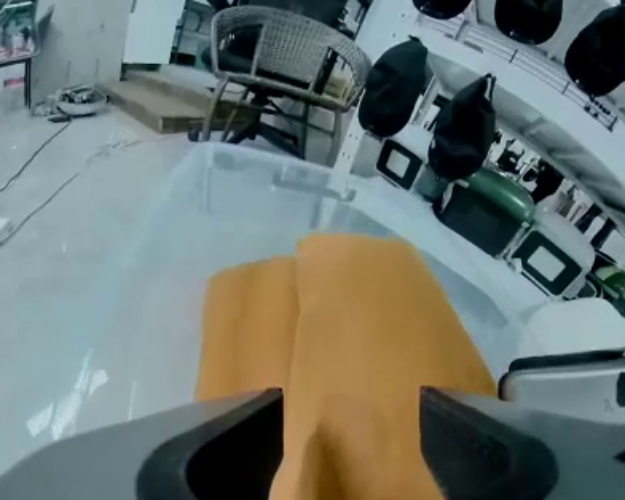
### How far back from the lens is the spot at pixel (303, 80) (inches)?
Its depth is about 34.3 in.

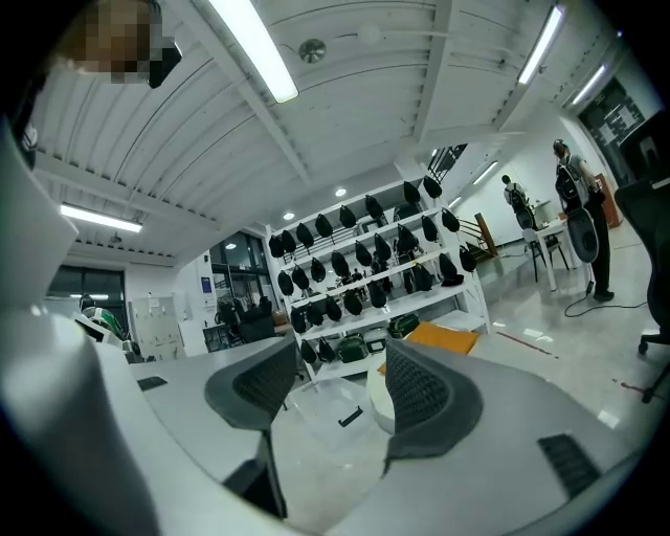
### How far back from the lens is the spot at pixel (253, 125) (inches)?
Its depth is about 50.0 in.

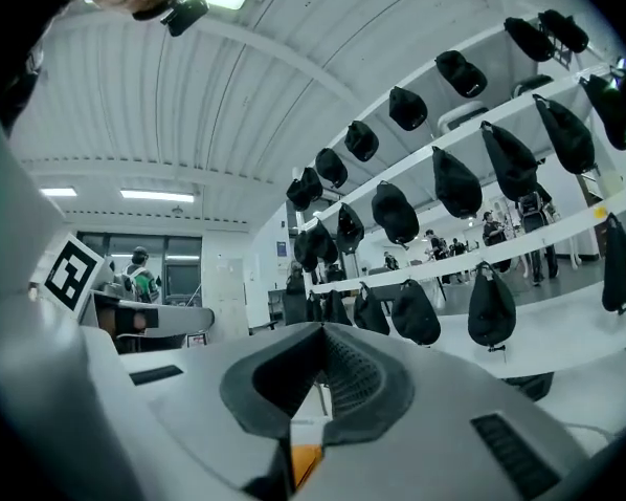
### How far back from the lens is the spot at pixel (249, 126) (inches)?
Its depth is about 60.9 in.

